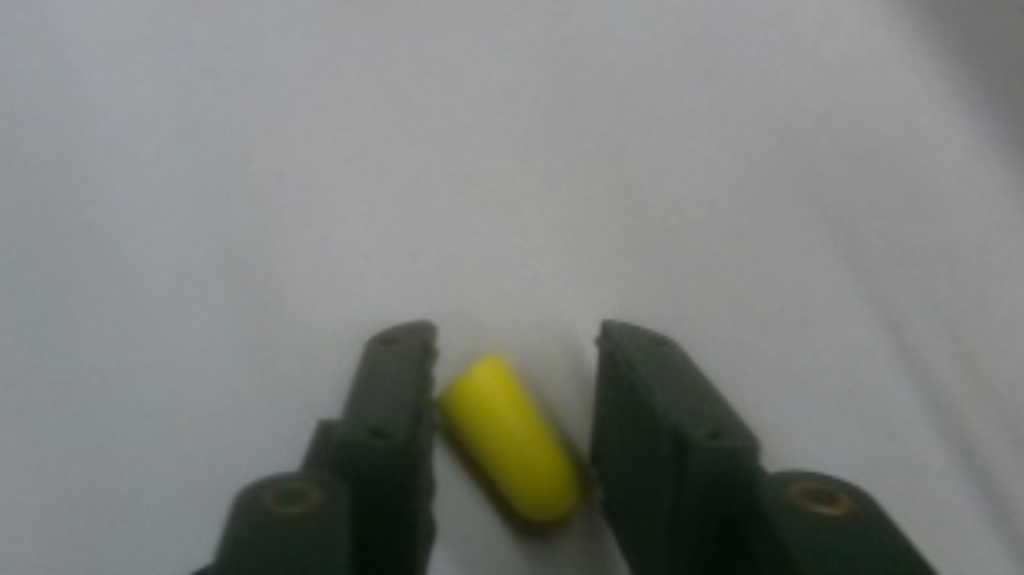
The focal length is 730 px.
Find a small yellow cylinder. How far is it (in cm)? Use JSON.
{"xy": [510, 437], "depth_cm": 10.8}
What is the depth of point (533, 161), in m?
0.128
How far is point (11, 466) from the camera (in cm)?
11.6
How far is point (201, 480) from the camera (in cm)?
11.5
